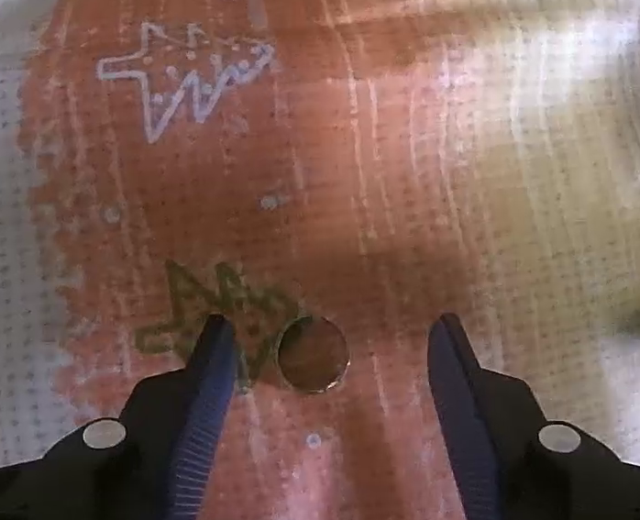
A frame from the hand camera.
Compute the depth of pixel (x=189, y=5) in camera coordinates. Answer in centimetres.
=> Roughly 14.4 cm from the viewpoint.
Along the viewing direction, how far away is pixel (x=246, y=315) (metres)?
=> Somewhere near 0.138 m.
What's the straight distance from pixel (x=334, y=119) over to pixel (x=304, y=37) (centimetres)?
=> 2.5 cm
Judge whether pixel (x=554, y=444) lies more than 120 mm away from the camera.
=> no
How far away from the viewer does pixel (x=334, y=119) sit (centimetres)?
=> I'd estimate 14.1 cm.
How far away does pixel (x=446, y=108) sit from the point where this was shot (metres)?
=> Roughly 0.146 m.
